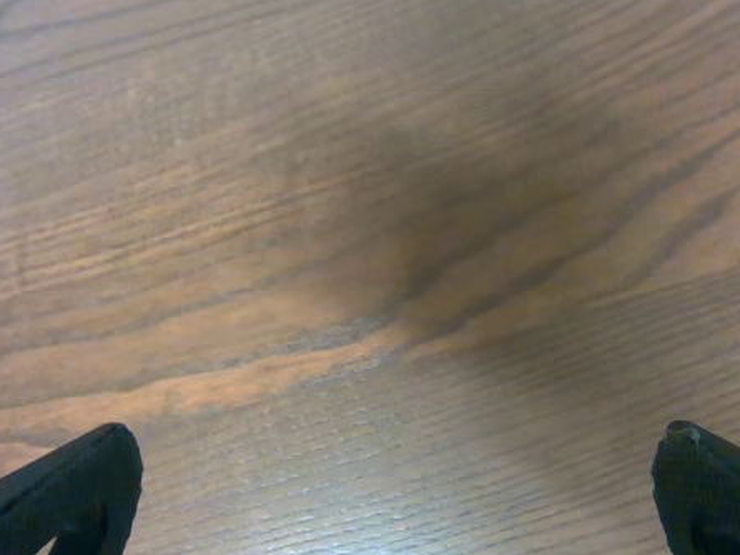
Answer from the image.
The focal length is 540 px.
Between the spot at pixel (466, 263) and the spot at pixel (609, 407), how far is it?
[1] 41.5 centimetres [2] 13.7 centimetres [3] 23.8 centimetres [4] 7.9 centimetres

4

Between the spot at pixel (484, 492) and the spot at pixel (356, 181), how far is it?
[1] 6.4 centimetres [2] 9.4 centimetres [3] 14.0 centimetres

3

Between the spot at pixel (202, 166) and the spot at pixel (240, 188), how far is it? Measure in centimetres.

2.4 centimetres

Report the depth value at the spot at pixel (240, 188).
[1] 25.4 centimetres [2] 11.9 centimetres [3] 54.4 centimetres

1

